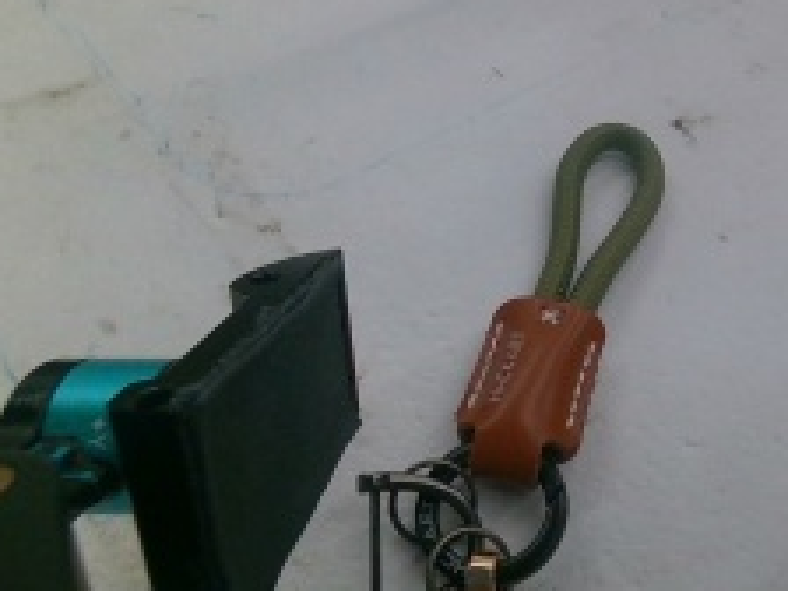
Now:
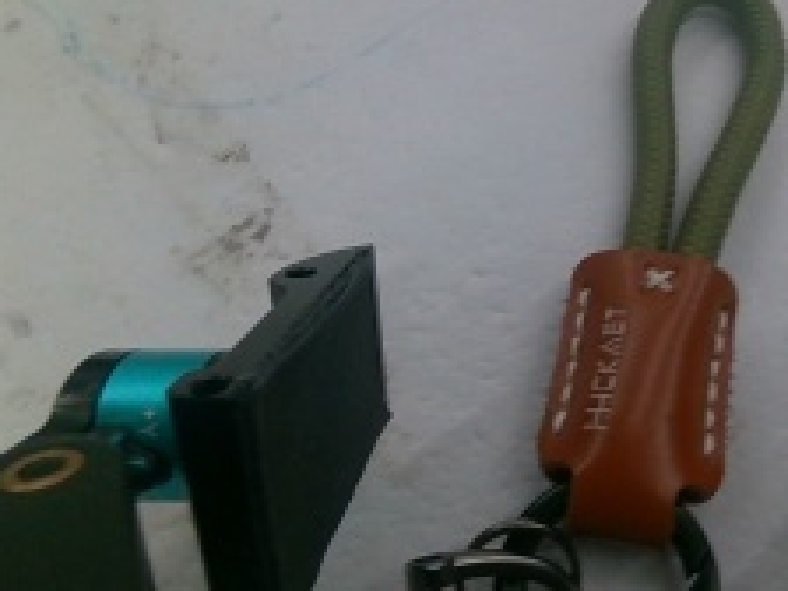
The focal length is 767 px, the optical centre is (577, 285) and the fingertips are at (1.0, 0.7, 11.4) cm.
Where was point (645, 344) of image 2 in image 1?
[535, 355]
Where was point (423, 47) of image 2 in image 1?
[412, 166]
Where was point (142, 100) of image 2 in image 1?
[210, 188]
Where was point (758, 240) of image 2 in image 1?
[631, 306]
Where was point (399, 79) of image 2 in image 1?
[392, 186]
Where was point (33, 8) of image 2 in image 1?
[140, 124]
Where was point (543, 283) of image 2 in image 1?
[476, 323]
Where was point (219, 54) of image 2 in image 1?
[268, 162]
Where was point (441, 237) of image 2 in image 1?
[409, 290]
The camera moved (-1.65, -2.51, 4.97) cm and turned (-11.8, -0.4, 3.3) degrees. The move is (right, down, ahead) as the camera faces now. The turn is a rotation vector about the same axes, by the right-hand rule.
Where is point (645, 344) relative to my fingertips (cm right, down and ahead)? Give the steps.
Same point in image 1: (535, 355)
Lens distortion: small
Corrected for the turn = (535, 355) rotated by (11.8, 0.4, -3.3) degrees = (540, 199)
Disparity in y = 199 - 344 = -145 px
Pixels from centre = 199 - 285 = -86 px
Depth = (focal length * move down - pixels from centre * move ahead) / disparity = (767 * (-2.51) - (-86) * 4.97) / (-145) = (-1925.17 - (-427.42)) / (-145) = -1497.75 / (-145) = 10.3 cm
Right of the camera = (x - centre x) * depth / focal length = (645 - 577) * 10.3 / 767 = 0.9 cm
Down from the camera = (y - centre y) * depth / focal length = (344 - 285) * 10.3 / 767 = 0.8 cm
Offset = (right, down, depth) - fingertips = (0.9, 0.8, 10.3) - (1.0, 0.7, 11.4) = (-0.1, 0.1, -1.1) cm
Between the fingers? yes
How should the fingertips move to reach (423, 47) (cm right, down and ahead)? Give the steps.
Same point in image 1: (412, 166)
Lens distortion: small
Corrected for the turn = (412, 166) rotated by (11.8, 0.4, -3.3) degrees = (397, 7)
Disparity in y = 7 - 47 = -40 px
Pixels from centre = 7 - 285 = -278 px
Depth = (focal length * move down - pixels from centre * move ahead) / disparity = (767 * (-2.51) - (-278) * 4.97) / (-40) = (-1925.17 - (-1381.66)) / (-40) = -543.51 / (-40) = 13.6 cm
Right of the camera = (x - centre x) * depth / focal length = (423 - 577) * 13.6 / 767 = -2.7 cm
Down from the camera = (y - centre y) * depth / focal length = (47 - 285) * 13.6 / 767 = -4.2 cm
Offset = (right, down, depth) - fingertips = (-2.7, -4.2, 13.6) - (1.0, 0.7, 11.4) = (-3.7, -4.9, 2.2) cm
Between the fingers? no
